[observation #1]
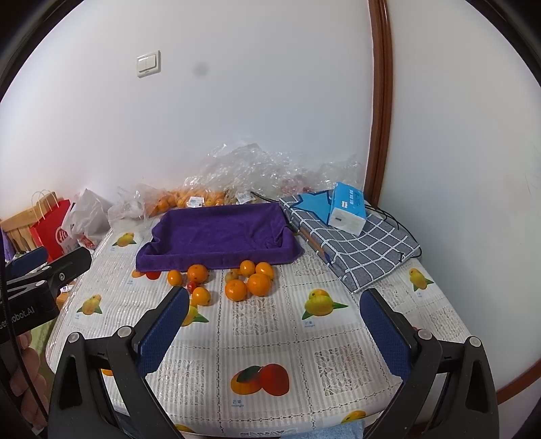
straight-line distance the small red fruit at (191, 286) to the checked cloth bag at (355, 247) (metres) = 0.360
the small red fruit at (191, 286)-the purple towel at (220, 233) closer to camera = small red fruit
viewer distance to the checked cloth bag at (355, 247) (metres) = 0.454
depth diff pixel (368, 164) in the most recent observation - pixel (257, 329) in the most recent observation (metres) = 0.422
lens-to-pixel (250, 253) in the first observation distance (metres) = 0.414
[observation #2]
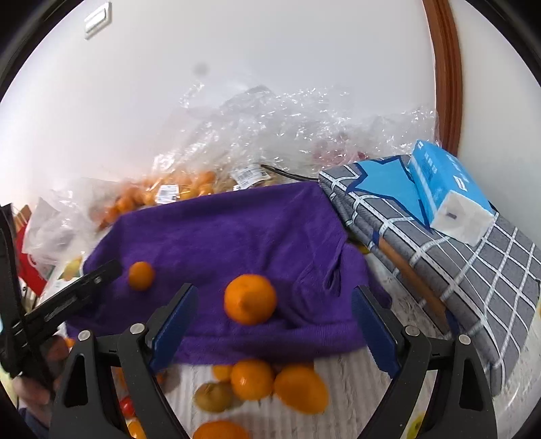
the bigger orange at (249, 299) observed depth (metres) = 0.149
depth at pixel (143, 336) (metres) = 0.061
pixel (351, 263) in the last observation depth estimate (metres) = 0.166
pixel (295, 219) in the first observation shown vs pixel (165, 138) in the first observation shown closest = pixel (295, 219) in the first observation shown
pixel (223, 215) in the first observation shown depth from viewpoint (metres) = 0.575
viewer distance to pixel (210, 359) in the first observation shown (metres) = 0.260
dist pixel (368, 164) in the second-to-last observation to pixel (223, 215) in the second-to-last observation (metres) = 0.576
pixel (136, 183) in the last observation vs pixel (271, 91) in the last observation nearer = pixel (271, 91) in the last observation
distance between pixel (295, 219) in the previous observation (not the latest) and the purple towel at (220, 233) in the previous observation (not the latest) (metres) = 0.194
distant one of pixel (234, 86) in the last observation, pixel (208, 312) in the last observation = pixel (234, 86) in the last observation
